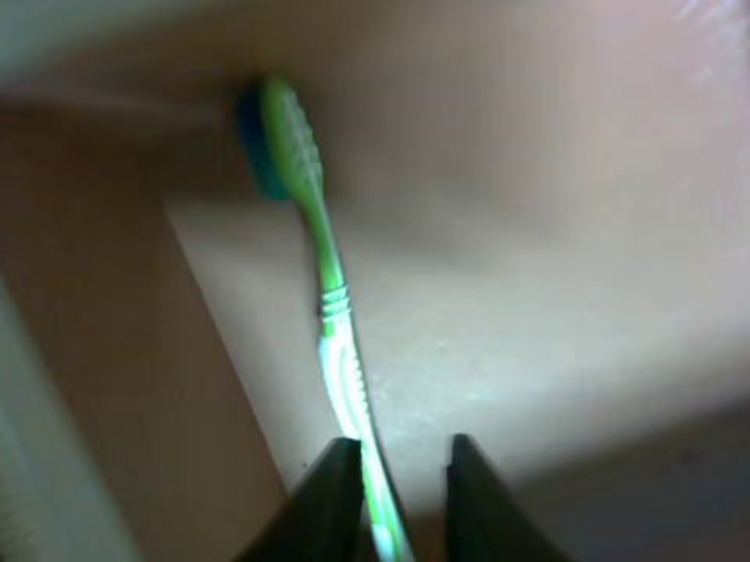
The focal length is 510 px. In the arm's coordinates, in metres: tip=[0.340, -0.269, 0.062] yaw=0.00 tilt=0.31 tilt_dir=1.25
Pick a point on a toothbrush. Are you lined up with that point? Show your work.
Toothbrush: at (278, 139)
Going straight down, the gripper lands at: (367, 355)
Offset right in the picture ≈ -0.024 m
Offset up in the picture ≈ 0.063 m
Picture right, in the arm's axes = (cos(yaw), sin(yaw)) = (cos(0.00), sin(0.00)) = (1.000, 0.000)
Picture up, in the arm's axes = (-sin(yaw), cos(yaw)) = (0.000, 1.000)
Move = offset right × picture right + offset up × picture up = -0.024 × (1.000, 0.000) + 0.063 × (0.000, 1.000) = (-0.024, 0.063) m
Target = tip + move = (0.340, -0.269) + (-0.024, 0.063) = (0.316, -0.206) m
Distance to move = √((-0.024)² + 0.063²) = 0.067 m
Lined up (within 0.02 m)? 0.067 ≥ 0.02, so no
